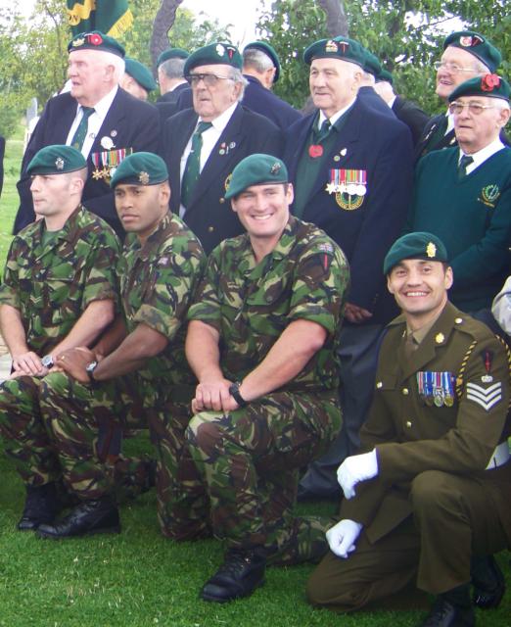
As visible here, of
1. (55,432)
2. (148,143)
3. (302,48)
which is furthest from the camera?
(302,48)

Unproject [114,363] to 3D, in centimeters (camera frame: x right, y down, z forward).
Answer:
(-62, 22, 467)

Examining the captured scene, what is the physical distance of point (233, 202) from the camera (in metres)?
4.50

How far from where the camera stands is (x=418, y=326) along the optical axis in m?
4.08

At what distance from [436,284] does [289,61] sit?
12.0 feet

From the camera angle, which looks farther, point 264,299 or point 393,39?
point 393,39

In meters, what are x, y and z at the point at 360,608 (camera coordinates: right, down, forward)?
(0.39, 1.11, 3.99)

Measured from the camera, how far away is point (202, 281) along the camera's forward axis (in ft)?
15.3

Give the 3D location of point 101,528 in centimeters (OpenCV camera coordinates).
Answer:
(-69, 97, 480)

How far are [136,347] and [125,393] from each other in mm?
364

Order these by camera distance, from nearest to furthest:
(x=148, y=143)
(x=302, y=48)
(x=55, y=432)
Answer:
(x=55, y=432) < (x=148, y=143) < (x=302, y=48)

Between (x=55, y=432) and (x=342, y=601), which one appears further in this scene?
(x=55, y=432)

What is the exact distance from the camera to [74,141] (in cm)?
566

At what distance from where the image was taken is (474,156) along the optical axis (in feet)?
15.2

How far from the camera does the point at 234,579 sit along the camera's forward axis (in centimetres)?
408

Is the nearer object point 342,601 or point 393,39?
point 342,601

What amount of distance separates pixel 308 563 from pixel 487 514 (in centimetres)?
98

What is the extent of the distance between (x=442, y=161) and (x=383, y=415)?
4.22ft

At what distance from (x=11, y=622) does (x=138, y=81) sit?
4359 mm

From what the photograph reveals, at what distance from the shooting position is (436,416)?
3986mm

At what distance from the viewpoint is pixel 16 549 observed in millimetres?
4547

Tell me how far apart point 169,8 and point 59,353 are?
5945 millimetres

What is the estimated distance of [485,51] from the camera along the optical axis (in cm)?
522
